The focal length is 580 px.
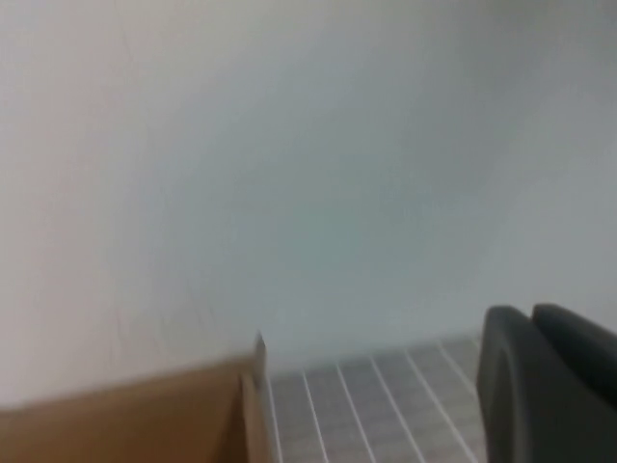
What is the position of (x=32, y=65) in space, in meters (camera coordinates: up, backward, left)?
(0.152, -0.513, 0.235)

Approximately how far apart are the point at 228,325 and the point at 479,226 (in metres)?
0.299

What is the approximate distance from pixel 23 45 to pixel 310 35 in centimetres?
25.0

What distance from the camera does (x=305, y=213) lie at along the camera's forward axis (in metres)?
0.606

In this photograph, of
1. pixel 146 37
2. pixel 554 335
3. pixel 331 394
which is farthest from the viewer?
pixel 331 394

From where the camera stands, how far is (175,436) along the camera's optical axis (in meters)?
0.574

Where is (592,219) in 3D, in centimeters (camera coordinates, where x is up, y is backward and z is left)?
(2.1, -65.6, -32.7)

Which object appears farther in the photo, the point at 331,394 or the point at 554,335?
the point at 331,394

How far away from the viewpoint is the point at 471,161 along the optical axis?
0.604m

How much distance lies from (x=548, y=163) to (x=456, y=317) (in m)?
0.204

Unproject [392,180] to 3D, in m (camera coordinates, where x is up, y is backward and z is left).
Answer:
(0.060, -0.602, -0.096)

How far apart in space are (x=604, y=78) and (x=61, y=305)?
60.4 cm

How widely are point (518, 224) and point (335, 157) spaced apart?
22.3 cm

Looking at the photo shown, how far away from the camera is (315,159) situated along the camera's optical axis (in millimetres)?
581

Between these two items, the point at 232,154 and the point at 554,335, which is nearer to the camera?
the point at 554,335

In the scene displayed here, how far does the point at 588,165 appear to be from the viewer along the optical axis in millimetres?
622

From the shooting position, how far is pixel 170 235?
596mm

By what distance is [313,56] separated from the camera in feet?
1.759

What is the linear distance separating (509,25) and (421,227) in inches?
8.42

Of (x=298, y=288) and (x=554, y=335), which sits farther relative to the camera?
(x=298, y=288)

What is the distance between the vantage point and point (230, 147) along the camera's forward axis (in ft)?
1.850

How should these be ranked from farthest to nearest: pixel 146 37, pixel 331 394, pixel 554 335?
pixel 331 394 → pixel 146 37 → pixel 554 335

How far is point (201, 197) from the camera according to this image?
582 mm
